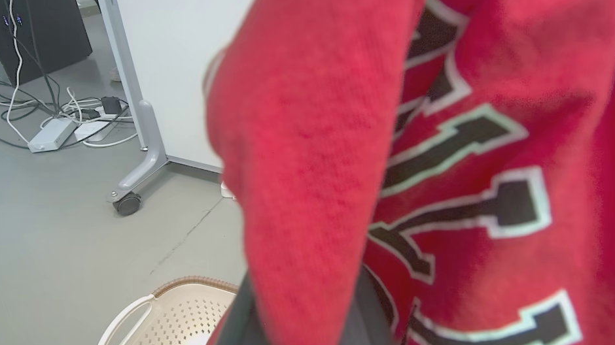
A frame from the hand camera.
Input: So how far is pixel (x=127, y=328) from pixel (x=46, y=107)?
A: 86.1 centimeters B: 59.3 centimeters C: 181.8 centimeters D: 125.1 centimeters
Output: D
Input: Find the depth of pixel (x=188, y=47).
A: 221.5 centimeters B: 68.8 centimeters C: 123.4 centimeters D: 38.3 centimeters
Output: B
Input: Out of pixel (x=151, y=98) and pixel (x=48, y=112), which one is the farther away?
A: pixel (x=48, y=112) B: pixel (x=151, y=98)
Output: A
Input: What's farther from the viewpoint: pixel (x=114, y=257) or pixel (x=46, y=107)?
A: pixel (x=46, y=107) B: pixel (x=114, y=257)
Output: A
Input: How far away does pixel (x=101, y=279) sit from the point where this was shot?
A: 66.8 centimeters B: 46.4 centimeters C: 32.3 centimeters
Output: A
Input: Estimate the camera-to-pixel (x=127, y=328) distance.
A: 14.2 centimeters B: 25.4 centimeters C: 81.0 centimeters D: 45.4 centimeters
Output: D
